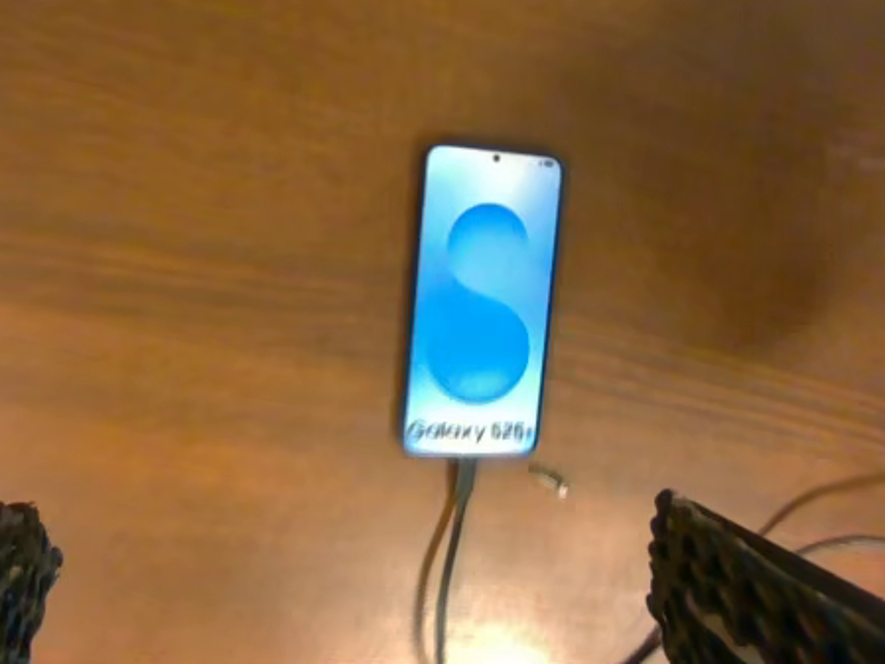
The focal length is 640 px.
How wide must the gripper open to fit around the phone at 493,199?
7.1 centimetres or so.
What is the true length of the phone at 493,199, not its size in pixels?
Best guess, 15.5 centimetres.
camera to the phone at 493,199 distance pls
Looks like 31.9 centimetres.
